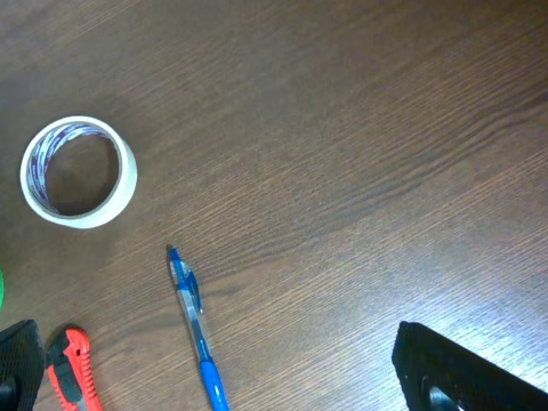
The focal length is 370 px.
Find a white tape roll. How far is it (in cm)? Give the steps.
Location: (77, 126)
Endpoints: (37, 134), (117, 214)
Apparent size = √((117 - 37)² + (214 - 134)²) = 113 px
Actual size ≈ 9.4 cm
Distance = focal length · actual size / apparent size = 370 · 9.4 / 113 = 30.8 cm
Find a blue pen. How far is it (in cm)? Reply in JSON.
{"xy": [185, 281], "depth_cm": 29.1}
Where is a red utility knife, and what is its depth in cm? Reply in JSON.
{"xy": [69, 353], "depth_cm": 28.6}
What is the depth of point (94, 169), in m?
0.321
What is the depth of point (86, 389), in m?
0.280
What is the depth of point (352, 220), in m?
0.294
